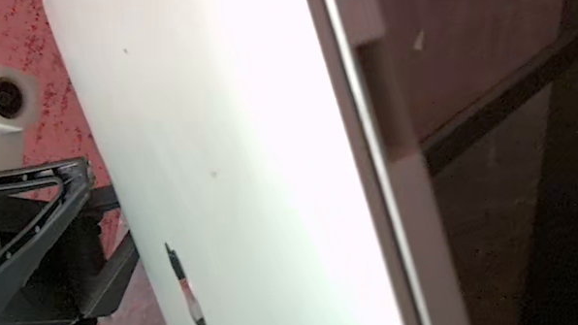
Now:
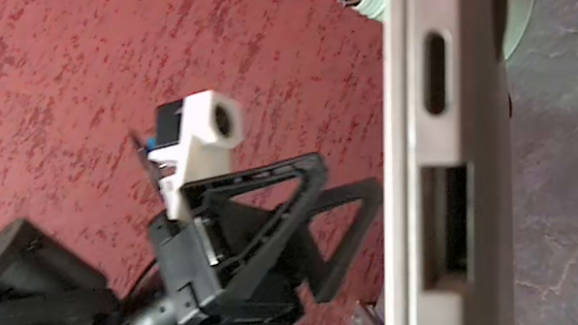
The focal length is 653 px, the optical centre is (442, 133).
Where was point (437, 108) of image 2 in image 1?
moved
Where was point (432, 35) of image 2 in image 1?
moved
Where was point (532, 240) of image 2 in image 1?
hidden
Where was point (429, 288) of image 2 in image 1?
moved
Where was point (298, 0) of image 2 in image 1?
out of view
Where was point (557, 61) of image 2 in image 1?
out of view
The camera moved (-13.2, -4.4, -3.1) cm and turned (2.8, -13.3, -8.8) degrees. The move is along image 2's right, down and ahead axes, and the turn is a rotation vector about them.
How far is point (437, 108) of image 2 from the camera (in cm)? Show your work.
Same point in image 1: it moved, so can't triangulate
Depth by eye ≈ 7.2 cm
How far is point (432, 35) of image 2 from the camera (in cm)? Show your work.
Same point in image 1: it moved, so can't triangulate
Depth by eye ≈ 7.2 cm
